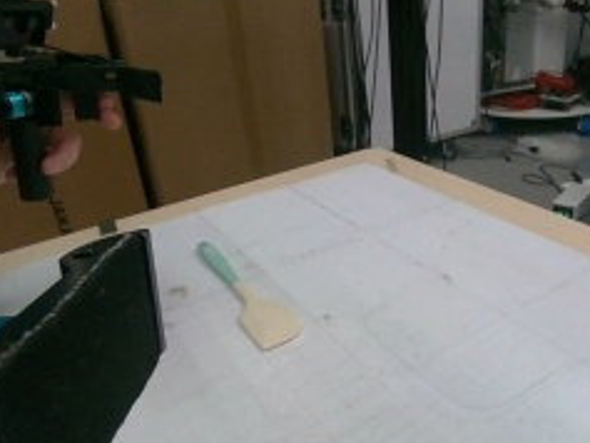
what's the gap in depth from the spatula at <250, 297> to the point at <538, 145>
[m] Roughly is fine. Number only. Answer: 2.4
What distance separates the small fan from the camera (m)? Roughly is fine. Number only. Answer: not in view
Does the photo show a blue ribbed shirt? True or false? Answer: false
